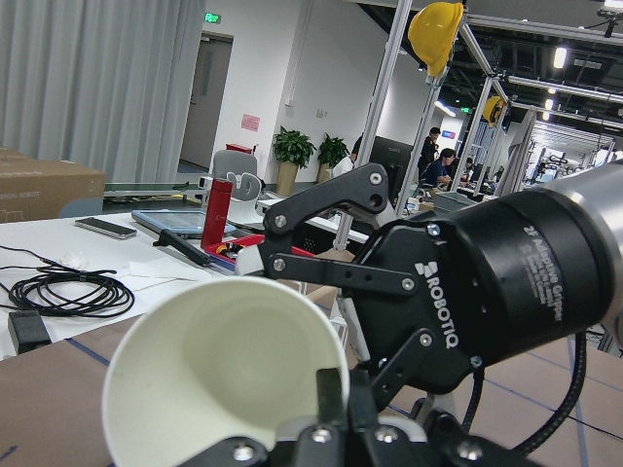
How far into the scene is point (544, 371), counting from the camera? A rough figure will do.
963 millimeters
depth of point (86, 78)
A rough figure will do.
3636 millimeters
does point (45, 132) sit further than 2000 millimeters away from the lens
yes
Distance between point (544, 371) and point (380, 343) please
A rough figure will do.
926 millimeters
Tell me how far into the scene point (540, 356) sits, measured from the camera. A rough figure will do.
1036 millimeters
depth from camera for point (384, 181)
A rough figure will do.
208 millimeters
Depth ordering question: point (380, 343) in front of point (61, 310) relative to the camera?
yes
